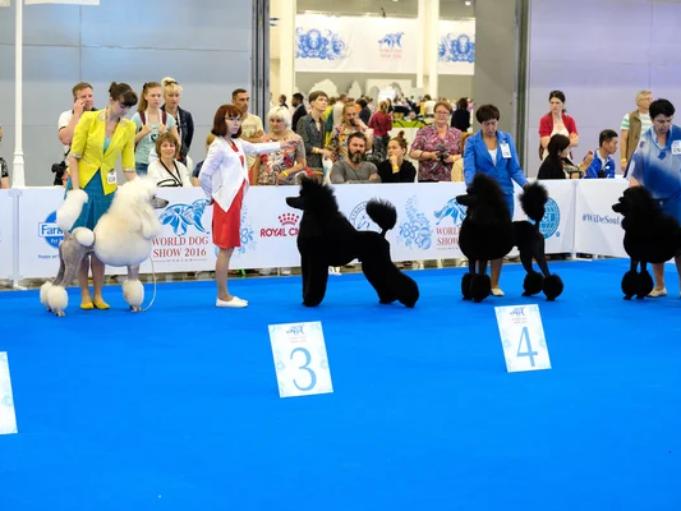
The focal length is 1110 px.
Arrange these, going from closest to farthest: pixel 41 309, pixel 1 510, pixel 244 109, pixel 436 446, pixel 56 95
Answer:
1. pixel 1 510
2. pixel 436 446
3. pixel 41 309
4. pixel 244 109
5. pixel 56 95

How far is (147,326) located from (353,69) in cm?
2012

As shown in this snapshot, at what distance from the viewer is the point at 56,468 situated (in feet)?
12.9

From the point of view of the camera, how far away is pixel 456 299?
8.49 m

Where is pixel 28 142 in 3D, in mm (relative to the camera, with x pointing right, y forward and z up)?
(-3557, 12670, 1290)

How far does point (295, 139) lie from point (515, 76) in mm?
6885

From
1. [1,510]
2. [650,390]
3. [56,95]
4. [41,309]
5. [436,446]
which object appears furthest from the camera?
[56,95]

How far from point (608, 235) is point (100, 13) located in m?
6.24

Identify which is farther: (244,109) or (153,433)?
(244,109)

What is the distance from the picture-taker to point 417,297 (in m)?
8.00

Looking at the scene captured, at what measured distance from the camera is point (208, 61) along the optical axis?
1314 centimetres

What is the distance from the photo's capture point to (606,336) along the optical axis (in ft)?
22.7

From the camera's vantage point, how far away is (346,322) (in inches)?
290

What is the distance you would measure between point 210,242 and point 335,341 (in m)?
2.92

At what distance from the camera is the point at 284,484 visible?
148 inches

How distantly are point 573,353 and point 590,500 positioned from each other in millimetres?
2789

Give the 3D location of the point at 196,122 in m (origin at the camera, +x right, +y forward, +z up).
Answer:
(-1.73, 13.31, 1.60)

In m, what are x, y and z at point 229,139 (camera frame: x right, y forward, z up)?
(-0.78, 7.78, 0.81)

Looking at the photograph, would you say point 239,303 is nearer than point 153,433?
No

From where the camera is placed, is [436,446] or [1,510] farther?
[436,446]

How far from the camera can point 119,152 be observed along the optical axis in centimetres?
750

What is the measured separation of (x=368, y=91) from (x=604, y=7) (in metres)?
11.7

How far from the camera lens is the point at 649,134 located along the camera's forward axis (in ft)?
27.3
